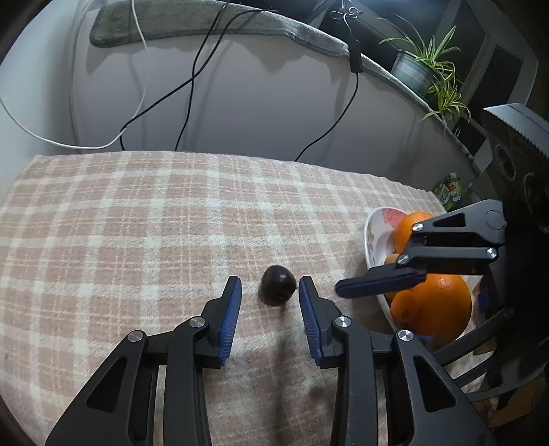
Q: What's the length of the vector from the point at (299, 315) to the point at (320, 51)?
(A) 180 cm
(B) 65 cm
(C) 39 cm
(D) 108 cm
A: C
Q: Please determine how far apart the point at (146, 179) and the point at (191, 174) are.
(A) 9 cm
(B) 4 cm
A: B
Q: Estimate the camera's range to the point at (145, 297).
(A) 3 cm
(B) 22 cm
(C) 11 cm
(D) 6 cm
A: C
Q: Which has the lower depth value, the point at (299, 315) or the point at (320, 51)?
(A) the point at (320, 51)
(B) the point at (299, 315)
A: B
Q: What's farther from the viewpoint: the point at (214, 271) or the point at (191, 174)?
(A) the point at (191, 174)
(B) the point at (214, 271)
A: A
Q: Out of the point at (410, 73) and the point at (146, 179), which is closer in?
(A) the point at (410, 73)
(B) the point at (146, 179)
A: B
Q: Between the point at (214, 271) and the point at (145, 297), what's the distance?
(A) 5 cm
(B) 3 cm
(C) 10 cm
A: A
